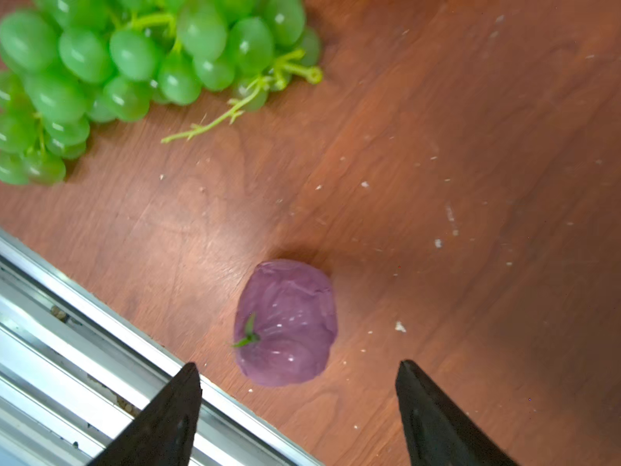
Q: Can you see the purple fruit? Answer yes or no.
A: yes
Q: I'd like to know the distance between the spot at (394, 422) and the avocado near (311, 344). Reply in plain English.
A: The camera can't see the avocado from here.
